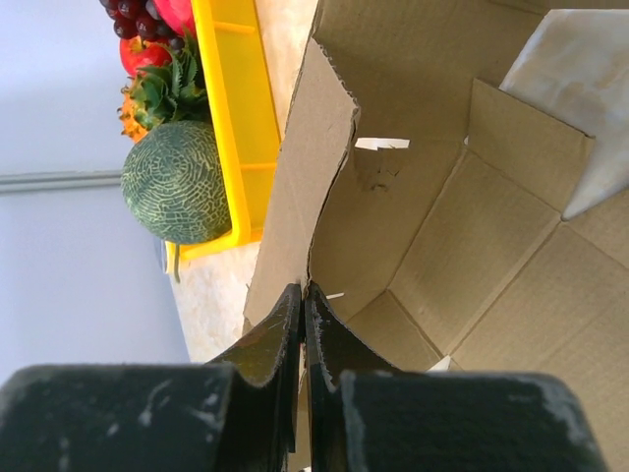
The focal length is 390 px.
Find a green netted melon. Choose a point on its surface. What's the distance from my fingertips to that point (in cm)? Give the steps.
Where the fingertips would meet: pixel (304, 291), depth ≈ 14.9 cm
Green netted melon: pixel (173, 189), depth ≈ 32.8 cm
Ahead = object depth - fingertip depth = 32.8 - 14.9 = 17.9 cm
Right of the fingertips ≈ -11.7 cm
Down from the fingertips ≈ -6.3 cm
Total distance = sqrt(ahead^2 + right^2 + down^2) = sqrt(17.9^2 + (-11.7)^2 + (-6.3)^2) = 22.3 cm
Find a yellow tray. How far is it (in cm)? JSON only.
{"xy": [228, 27], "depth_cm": 32.2}
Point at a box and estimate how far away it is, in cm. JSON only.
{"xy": [444, 243], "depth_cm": 21.3}
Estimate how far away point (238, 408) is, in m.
0.03
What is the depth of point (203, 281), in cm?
61.9
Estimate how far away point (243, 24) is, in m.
0.34
